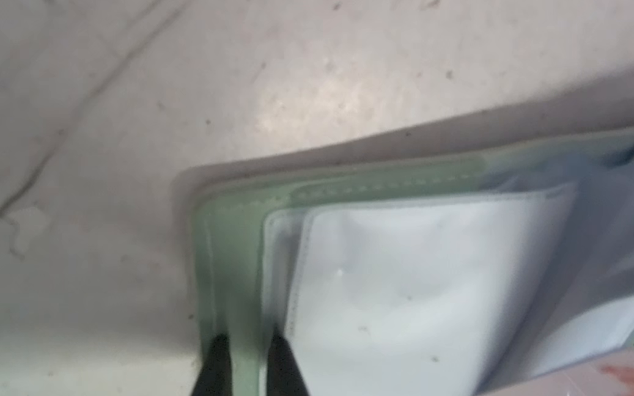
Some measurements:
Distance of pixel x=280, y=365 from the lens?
8.8 centimeters
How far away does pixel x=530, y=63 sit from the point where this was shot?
8.0 centimeters
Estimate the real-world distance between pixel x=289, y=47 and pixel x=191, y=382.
8.3 centimeters
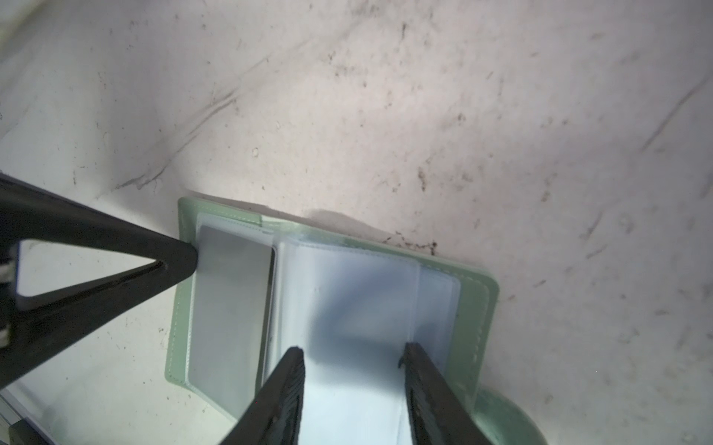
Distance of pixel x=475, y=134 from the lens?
8.5 centimeters
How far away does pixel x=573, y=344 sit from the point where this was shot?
8.2 centimeters
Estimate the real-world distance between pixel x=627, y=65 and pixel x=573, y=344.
8.0 centimeters
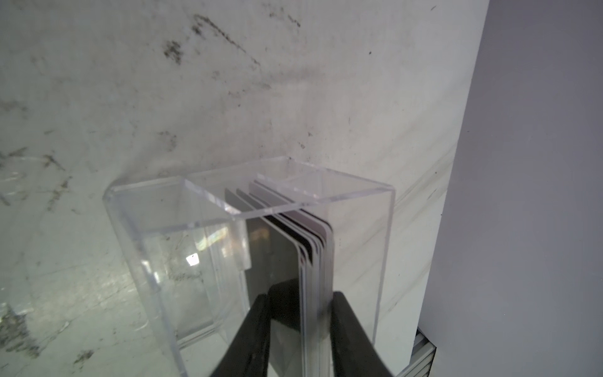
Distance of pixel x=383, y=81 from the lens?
15.6 centimeters
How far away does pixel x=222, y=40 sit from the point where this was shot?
10.2 centimeters
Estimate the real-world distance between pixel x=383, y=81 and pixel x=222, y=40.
11.4 centimeters
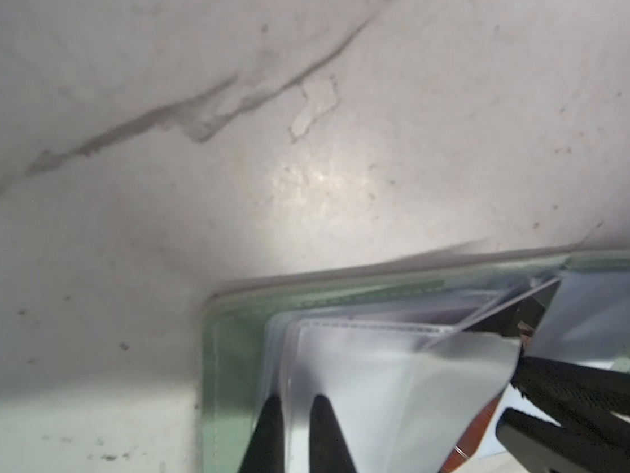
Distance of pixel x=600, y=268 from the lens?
12.1 centimeters
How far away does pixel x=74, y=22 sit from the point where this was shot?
4.6 centimeters
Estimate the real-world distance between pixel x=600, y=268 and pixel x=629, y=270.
1.5 centimeters
